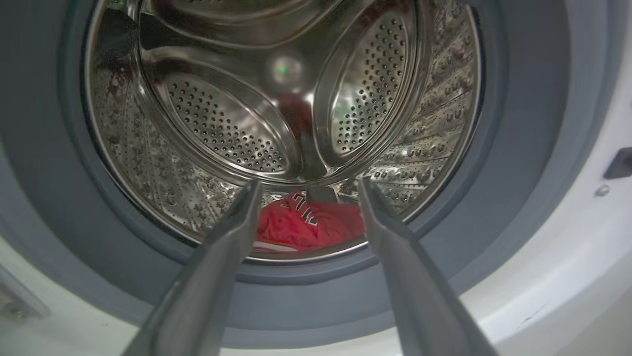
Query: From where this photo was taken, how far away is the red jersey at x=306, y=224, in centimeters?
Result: Around 36.0 cm.
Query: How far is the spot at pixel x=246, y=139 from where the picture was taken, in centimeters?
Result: The depth is 52.6 cm.
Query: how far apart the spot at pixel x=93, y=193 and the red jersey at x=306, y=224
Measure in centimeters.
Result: Somewhere around 24.8 cm.
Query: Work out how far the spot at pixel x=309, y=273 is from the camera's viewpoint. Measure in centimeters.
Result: 27.3 cm, roughly.
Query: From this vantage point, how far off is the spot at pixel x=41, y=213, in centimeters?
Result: 12.6 cm from the camera.
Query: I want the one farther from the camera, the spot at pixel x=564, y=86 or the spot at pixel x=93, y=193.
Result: The spot at pixel x=93, y=193 is the more distant one.
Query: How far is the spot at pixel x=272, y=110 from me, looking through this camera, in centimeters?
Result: Approximately 48.5 cm.
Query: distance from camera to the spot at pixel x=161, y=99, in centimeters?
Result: Roughly 46.9 cm from the viewpoint.
